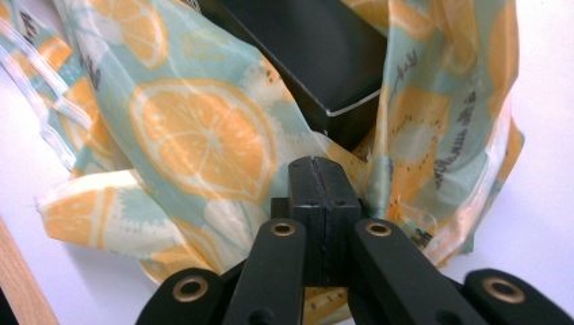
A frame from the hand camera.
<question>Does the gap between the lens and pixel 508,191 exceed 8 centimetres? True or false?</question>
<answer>True</answer>
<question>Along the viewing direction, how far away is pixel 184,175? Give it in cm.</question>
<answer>9.2 centimetres</answer>
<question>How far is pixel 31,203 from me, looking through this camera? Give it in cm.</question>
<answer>13.0 centimetres</answer>
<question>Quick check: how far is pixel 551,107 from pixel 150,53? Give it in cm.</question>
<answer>23.5 centimetres</answer>
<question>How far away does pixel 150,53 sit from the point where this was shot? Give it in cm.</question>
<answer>9.3 centimetres</answer>
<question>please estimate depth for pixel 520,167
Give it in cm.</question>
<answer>16.5 centimetres</answer>
